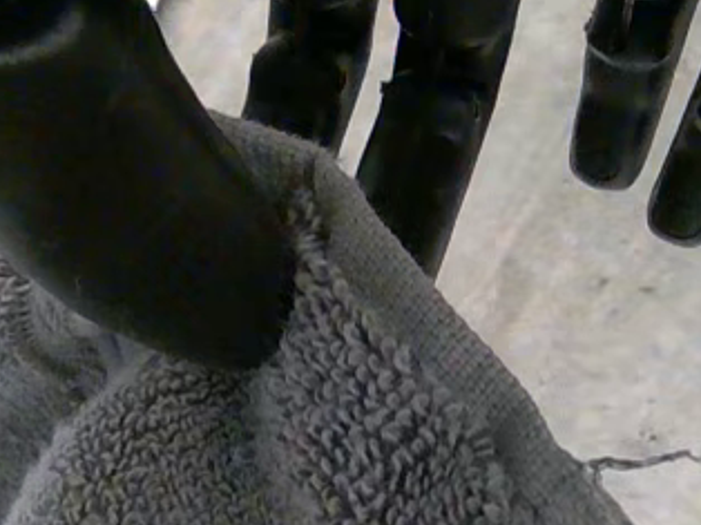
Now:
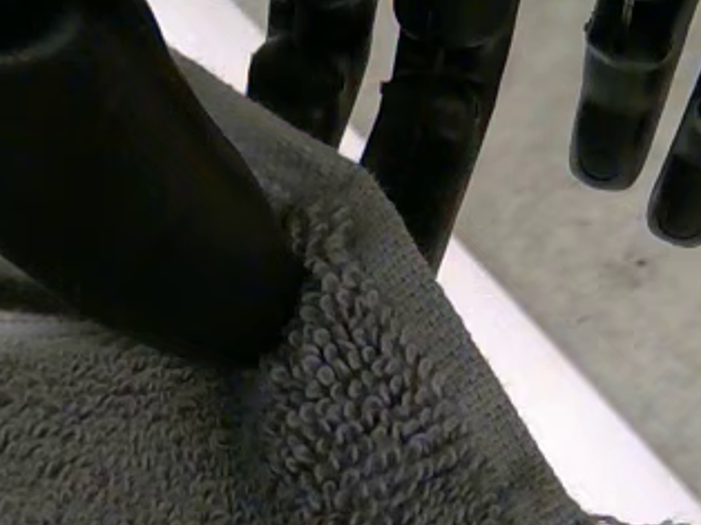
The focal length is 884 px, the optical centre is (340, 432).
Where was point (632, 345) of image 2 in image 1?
[654, 503]
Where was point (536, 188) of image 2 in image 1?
[559, 379]
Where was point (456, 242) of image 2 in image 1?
hidden
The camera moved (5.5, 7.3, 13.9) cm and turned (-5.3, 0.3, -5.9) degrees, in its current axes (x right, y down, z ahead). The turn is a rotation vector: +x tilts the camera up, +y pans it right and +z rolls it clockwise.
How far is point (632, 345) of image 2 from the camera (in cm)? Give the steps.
In image 1: (654, 503)
Lens distortion: small
Corrected for the turn = (654, 503) rotated by (5.3, -0.3, 5.9) degrees = (643, 453)
Shift in y = 453 - 345 = 108 px
Pixels from centre = 453 - 432 = 21 px
Depth = (focal length * move down - pixels from centre * move ahead) / shift = (884 * 7.3 - 21 * 13.9) / 108 = (6453.2 - 291.9) / 108 = 6161.3 / 108 = 57.0 cm
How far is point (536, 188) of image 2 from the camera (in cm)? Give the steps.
In image 1: (559, 379)
Lens distortion: small
Corrected for the turn = (559, 379) rotated by (5.3, -0.3, 5.9) degrees = (565, 319)
Shift in y = 319 - 188 = 131 px
Pixels from centre = 319 - 432 = -113 px
Depth = (focal length * move down - pixels from centre * move ahead) / shift = (884 * 7.3 - (-113) * 13.9) / 131 = (6453.2 - (-1570.7)) / 131 = 8023.9 / 131 = 61.3 cm
